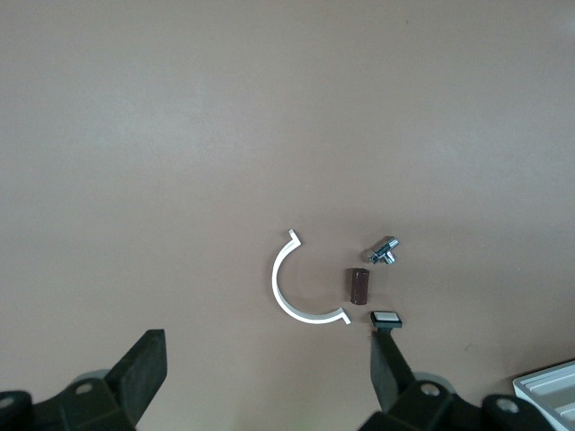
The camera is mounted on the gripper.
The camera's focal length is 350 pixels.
Operator: The point at (248,255) is how far from the camera? Report lengths in centimetres. Just the number.
Robot: 63.1
Operator: What's the camera's distance to the point at (352,14)? Report lengths in centimetres. Just the number.
Robot: 57.7
Operator: Which is nearest the camera out of the point at (337,396) and the point at (256,33)?
Robot: point at (256,33)
Operator: How far is the point at (54,111) from me, looking through this camera? Report lengths in centimetres. Just the number.
Robot: 58.7
